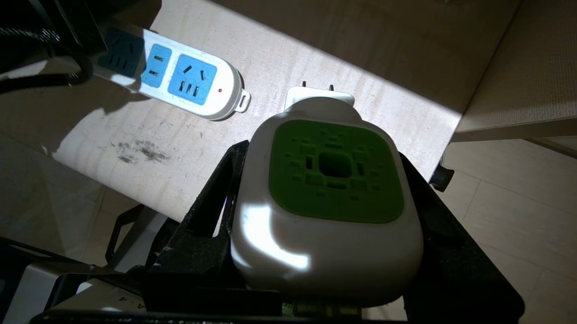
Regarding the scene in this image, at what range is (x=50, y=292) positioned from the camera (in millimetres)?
432

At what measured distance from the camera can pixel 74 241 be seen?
1.09 metres

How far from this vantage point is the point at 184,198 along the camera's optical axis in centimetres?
27.6

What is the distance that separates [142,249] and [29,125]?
2.140 ft

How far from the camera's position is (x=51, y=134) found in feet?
0.95

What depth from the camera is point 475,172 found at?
939 mm

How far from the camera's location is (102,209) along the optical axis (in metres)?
1.09

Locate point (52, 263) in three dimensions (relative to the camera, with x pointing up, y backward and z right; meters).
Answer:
(-0.163, -0.459, -0.373)

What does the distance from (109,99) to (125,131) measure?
0.116ft

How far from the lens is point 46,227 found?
3.604ft

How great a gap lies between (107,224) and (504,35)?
1.25m

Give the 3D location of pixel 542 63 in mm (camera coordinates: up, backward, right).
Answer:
(60, -178, 156)

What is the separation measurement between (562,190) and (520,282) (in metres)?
0.32

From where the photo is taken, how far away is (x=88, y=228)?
3.571ft

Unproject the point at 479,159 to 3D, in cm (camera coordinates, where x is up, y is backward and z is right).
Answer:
(0.4, -93.5, 61.6)

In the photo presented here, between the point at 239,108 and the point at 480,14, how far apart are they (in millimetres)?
223

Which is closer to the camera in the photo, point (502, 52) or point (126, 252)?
point (502, 52)

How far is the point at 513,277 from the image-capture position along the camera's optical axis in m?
0.92

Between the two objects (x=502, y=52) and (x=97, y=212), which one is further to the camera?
(x=97, y=212)

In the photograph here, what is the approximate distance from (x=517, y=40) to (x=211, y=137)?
26.2 cm

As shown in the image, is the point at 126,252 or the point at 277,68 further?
the point at 126,252
